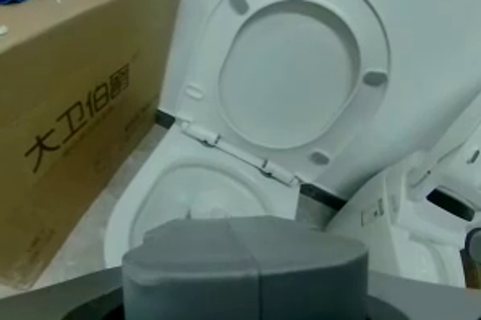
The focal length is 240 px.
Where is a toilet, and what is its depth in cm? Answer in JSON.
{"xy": [287, 78], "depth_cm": 44.7}
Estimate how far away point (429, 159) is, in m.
0.59
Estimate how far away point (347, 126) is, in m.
0.45
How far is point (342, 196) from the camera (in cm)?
102.4
